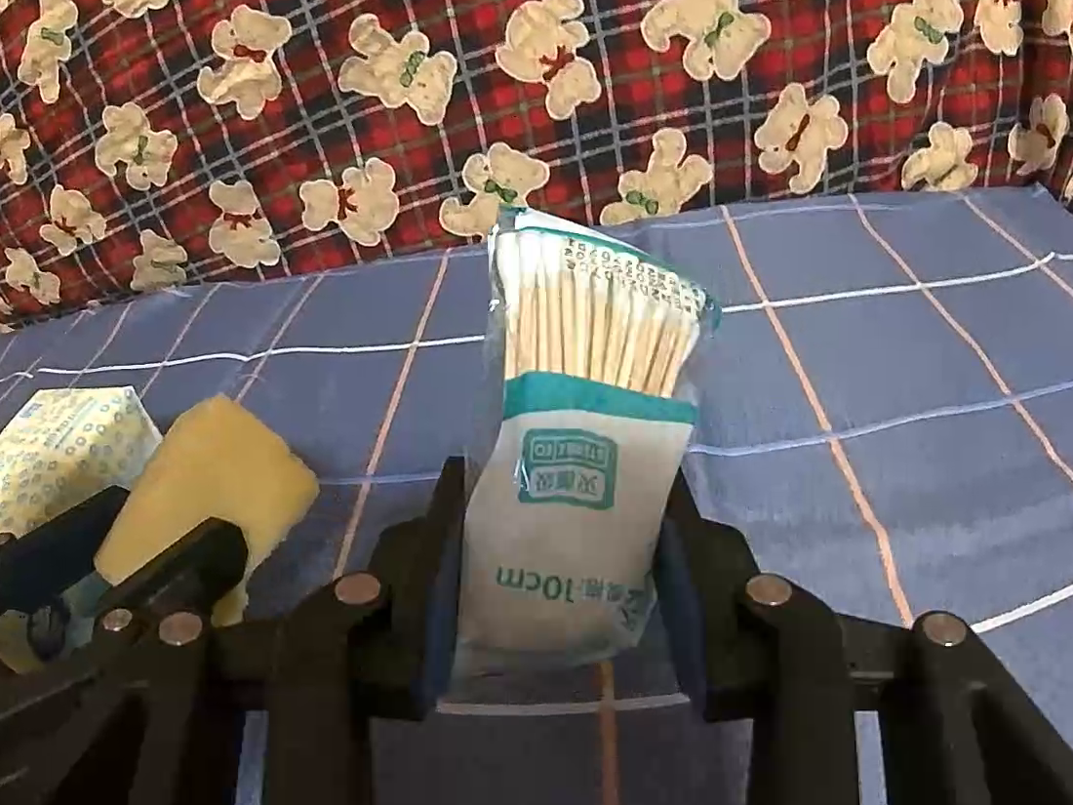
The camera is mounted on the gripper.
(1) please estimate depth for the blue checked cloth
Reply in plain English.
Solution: 20.2 cm.
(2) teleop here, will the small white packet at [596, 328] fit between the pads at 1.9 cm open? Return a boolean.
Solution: false
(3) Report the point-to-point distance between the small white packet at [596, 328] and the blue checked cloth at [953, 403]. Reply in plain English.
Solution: It comes to 17.2 cm.
